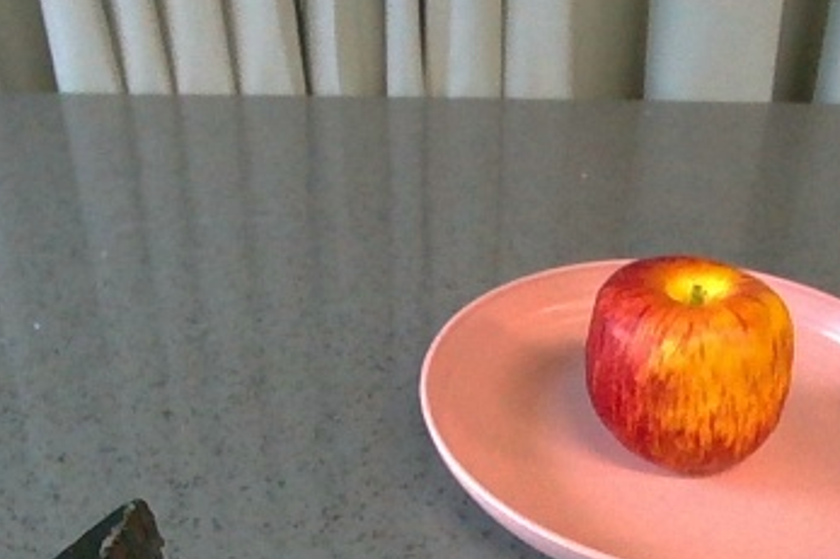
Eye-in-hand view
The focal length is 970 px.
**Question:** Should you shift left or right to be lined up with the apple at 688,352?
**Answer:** right

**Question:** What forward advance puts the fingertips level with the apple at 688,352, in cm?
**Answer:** About 18.0 cm.

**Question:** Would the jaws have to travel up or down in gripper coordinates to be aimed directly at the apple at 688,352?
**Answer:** Down.

